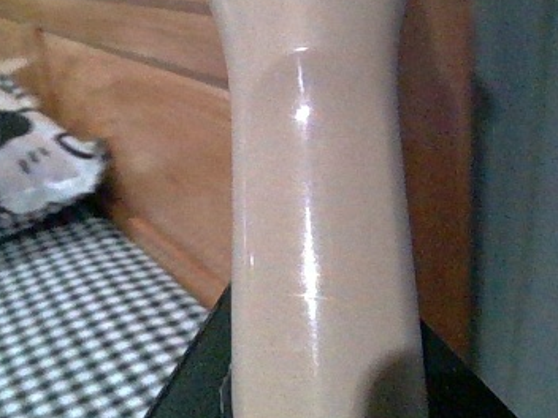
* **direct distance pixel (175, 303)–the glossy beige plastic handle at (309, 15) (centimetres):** 59.3
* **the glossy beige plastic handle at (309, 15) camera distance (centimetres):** 8.5
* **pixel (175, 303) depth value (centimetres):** 65.4
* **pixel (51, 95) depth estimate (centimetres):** 80.6
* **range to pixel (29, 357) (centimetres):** 59.9
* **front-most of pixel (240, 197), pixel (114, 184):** pixel (240, 197)
